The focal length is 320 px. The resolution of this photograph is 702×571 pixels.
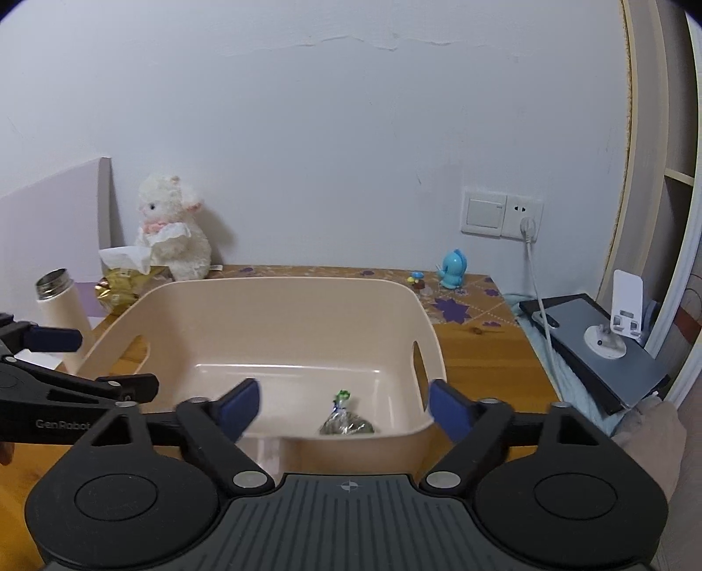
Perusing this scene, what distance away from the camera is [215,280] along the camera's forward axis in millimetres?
348

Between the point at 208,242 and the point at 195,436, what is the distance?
681 mm

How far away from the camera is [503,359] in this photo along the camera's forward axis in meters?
0.413

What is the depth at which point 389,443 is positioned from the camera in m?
0.179

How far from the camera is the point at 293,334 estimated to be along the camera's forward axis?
1.241ft

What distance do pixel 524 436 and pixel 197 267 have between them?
63.4 centimetres

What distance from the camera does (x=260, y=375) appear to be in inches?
15.17

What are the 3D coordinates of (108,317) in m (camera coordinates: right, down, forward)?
(-0.450, 0.017, 0.501)

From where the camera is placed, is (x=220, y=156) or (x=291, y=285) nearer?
(x=291, y=285)

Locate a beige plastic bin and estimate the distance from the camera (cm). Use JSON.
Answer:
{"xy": [281, 286], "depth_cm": 35.1}

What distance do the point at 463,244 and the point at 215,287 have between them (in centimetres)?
48.6

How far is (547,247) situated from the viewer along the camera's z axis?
607 mm

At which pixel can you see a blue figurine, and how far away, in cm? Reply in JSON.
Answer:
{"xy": [454, 269], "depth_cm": 56.8}

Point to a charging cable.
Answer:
(537, 299)

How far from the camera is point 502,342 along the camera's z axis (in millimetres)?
445

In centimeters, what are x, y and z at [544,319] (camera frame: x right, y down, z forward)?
(35.1, 2.0, 50.9)

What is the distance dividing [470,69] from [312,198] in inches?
15.73

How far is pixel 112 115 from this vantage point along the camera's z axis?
20.14 inches

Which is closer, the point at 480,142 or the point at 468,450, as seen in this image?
the point at 468,450

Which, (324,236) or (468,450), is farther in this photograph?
(324,236)
